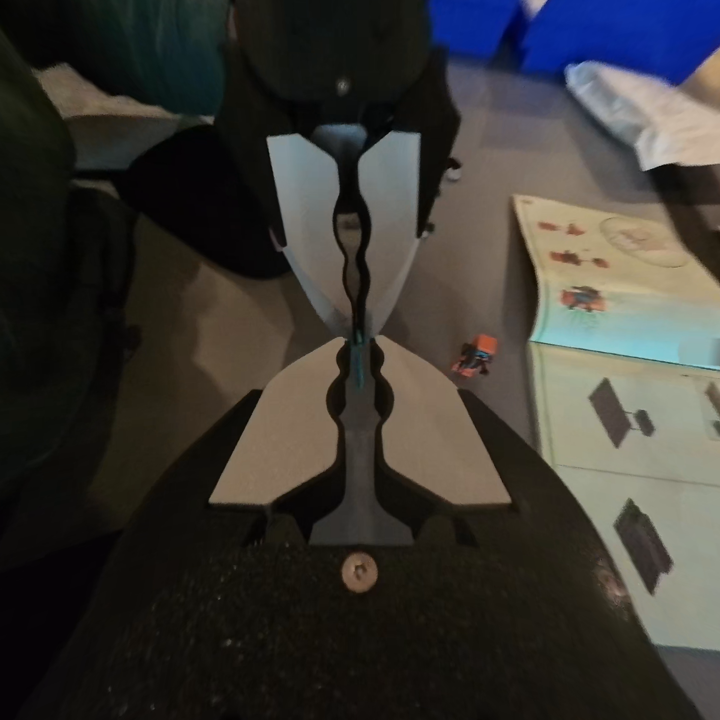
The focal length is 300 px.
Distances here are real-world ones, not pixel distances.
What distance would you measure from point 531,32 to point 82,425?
2.176 feet

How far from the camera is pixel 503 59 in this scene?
0.45 meters

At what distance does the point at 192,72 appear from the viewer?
8.55 inches

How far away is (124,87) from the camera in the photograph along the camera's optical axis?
25.4 cm

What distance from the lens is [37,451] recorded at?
0.18m

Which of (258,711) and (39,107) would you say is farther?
(39,107)

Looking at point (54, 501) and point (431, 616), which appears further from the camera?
point (54, 501)

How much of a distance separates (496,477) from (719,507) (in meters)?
0.29

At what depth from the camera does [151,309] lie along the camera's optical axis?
0.24m

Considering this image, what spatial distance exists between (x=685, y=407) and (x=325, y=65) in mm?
347

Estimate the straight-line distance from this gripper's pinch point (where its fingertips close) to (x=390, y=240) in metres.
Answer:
0.05

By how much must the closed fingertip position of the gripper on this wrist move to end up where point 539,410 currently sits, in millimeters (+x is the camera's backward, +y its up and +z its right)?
(-92, -48, 140)

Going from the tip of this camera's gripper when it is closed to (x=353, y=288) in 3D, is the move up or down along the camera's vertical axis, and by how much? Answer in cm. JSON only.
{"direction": "up", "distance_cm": 5.4}

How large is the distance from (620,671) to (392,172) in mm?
150

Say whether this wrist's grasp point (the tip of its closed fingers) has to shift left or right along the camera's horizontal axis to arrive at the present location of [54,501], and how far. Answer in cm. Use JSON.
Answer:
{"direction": "left", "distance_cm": 18.7}

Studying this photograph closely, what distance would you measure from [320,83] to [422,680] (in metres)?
0.17

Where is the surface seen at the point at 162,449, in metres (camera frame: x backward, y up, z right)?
(-0.202, -0.059, -0.132)

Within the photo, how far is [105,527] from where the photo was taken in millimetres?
182

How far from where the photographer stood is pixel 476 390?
240mm

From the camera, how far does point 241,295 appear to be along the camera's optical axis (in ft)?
0.83

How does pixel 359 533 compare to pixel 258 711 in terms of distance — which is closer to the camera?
pixel 258 711

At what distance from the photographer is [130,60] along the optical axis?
23.0cm

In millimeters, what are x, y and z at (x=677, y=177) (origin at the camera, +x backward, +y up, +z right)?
(-382, 231, 401)

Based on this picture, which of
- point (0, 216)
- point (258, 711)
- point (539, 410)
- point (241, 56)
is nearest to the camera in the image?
point (258, 711)

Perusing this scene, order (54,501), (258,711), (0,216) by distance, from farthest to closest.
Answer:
(54,501) → (0,216) → (258,711)

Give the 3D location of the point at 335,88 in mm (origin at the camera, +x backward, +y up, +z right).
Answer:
(-115, 103, -9)

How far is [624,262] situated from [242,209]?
356 millimetres
